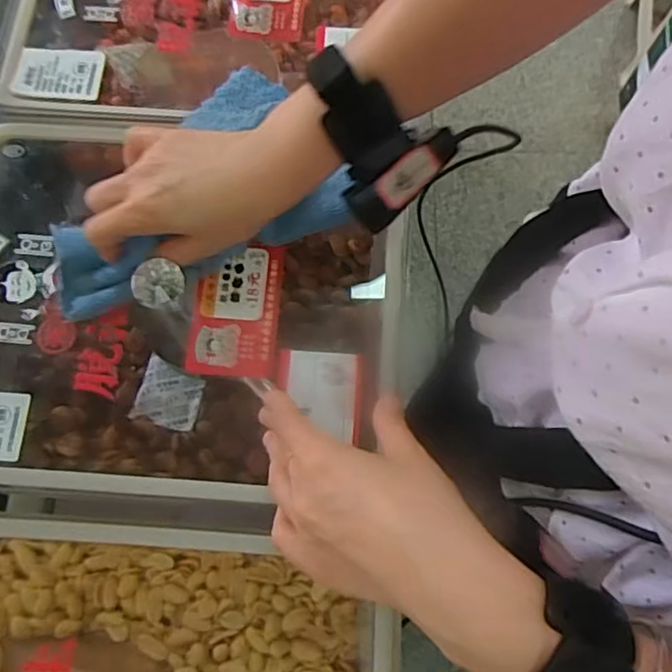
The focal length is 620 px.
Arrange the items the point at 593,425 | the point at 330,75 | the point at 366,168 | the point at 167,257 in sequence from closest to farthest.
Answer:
the point at 593,425
the point at 330,75
the point at 366,168
the point at 167,257

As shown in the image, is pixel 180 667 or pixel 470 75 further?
pixel 180 667

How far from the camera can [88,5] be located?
46.8cm

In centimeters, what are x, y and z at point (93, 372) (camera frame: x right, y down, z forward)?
(-14.9, 2.2, 38.1)

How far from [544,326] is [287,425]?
14.7 centimetres

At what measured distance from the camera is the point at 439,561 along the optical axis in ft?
0.815

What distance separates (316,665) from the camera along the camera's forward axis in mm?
407

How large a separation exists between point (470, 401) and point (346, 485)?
0.527 meters

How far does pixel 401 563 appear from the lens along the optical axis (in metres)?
0.255

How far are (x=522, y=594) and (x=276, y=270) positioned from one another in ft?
0.803

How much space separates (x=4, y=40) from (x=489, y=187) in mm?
1170

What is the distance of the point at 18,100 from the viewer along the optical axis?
43.6 centimetres

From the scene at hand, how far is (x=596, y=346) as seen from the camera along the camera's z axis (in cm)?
23.2

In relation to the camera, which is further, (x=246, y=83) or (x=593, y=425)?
(x=246, y=83)

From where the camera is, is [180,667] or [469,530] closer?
[469,530]

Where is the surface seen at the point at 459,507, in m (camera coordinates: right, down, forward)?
(0.052, 0.073, 0.266)

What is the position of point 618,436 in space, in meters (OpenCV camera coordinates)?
(0.100, 0.036, 0.223)

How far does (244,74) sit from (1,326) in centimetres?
23.7

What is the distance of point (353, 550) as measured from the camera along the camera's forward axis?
26.9 cm

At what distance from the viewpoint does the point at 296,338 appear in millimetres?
504

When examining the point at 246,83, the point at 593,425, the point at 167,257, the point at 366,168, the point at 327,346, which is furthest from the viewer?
the point at 327,346

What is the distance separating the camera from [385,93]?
309 millimetres

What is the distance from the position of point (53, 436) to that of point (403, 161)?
32.4cm
